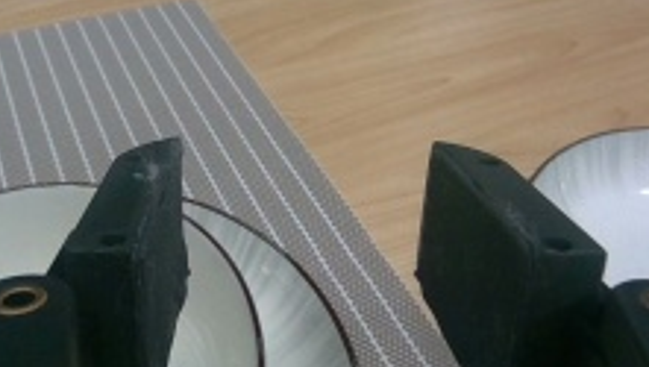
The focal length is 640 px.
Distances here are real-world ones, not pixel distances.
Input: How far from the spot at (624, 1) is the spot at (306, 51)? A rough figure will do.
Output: 23 centimeters
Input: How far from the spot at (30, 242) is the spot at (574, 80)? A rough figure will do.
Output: 31 centimeters
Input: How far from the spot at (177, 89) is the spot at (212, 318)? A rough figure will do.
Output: 19 centimeters
